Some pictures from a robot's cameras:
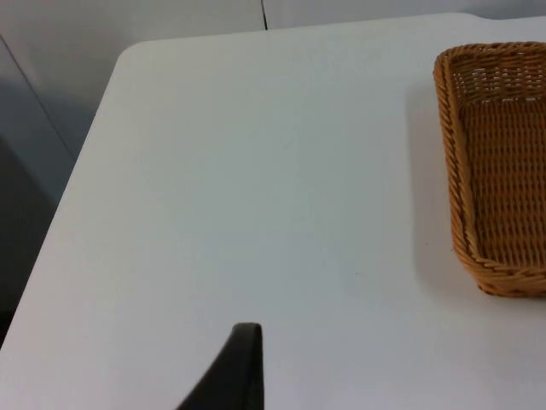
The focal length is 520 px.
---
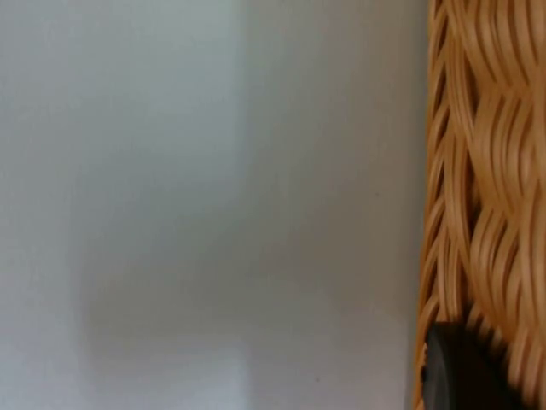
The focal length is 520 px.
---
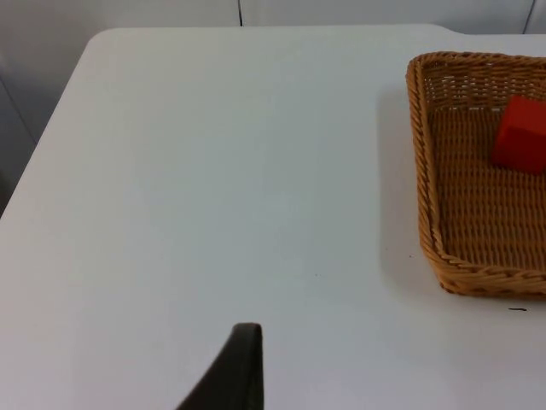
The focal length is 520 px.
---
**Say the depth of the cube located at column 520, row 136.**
48.7 cm

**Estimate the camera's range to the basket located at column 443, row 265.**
40.2 cm

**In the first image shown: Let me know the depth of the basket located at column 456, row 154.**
46.2 cm

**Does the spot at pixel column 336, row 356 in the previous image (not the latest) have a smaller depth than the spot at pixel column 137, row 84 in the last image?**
yes

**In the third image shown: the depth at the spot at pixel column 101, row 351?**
42.8 cm

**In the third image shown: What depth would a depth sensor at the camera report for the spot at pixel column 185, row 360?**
10.4 cm

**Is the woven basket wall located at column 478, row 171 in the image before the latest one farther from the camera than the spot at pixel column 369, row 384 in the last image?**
no

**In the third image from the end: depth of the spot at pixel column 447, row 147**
47.0 cm

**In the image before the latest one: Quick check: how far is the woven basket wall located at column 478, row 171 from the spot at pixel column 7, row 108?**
9.0 cm

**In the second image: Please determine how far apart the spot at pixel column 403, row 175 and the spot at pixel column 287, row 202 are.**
3.4 cm

